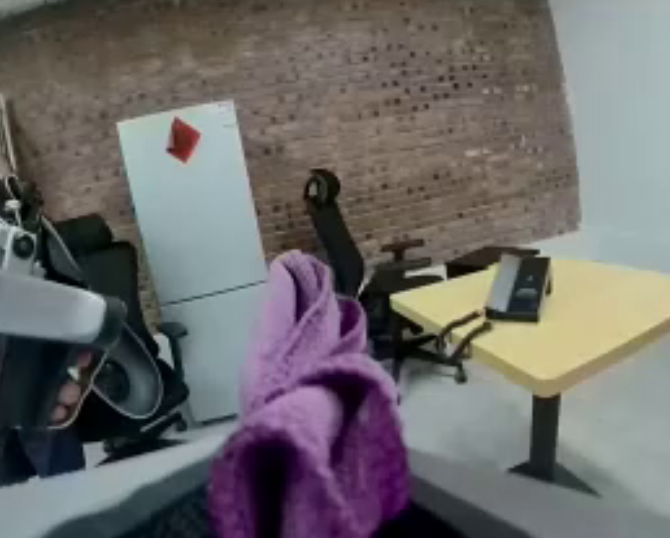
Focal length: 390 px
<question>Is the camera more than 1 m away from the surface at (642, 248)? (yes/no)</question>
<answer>yes</answer>
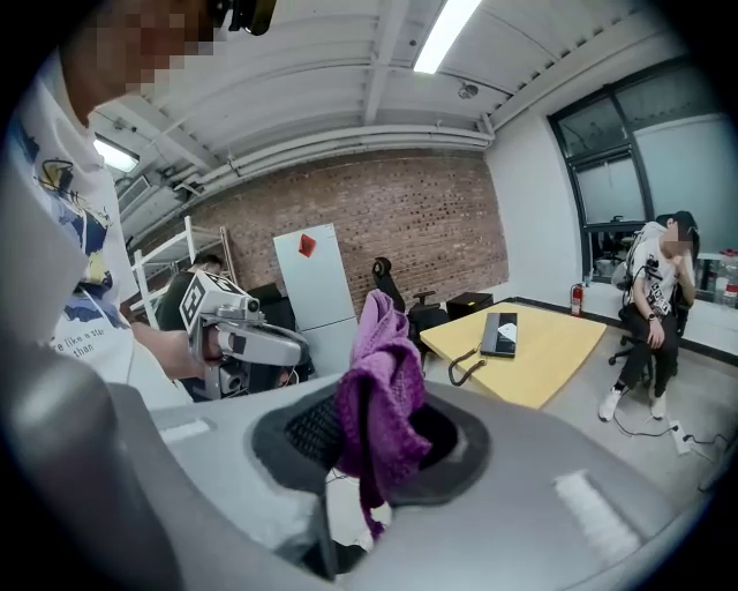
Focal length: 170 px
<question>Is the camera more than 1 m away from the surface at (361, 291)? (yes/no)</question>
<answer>yes</answer>
